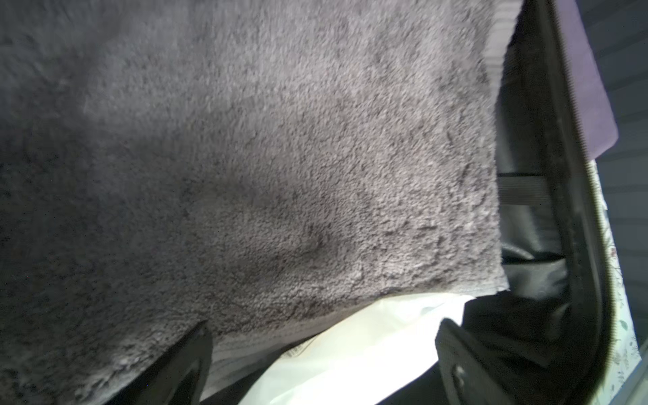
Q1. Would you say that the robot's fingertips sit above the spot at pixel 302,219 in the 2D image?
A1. no

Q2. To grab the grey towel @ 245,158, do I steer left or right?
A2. left

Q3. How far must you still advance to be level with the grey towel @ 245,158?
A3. around 56 mm

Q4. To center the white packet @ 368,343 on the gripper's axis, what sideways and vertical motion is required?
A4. 26 mm to the right; 37 mm down

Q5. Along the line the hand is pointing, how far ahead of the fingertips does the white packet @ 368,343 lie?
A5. around 20 mm

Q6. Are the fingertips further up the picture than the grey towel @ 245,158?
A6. no

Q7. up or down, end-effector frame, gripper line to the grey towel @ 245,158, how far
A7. 54 mm up

